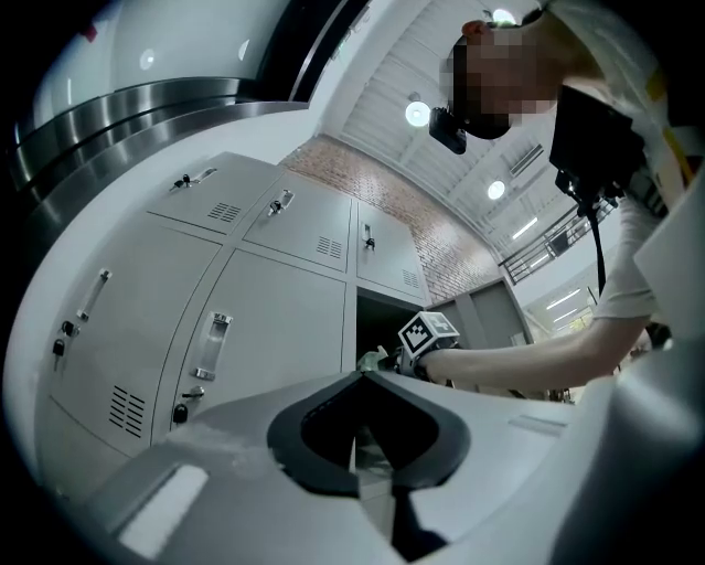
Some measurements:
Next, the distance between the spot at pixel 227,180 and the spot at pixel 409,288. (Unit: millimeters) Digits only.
672
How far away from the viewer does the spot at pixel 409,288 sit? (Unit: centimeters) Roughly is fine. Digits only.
51
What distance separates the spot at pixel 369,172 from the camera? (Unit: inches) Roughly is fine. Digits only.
91
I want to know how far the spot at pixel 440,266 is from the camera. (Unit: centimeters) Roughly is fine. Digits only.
162
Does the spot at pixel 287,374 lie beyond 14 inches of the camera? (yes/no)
No.
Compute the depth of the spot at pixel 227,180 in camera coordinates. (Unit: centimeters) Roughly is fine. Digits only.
40
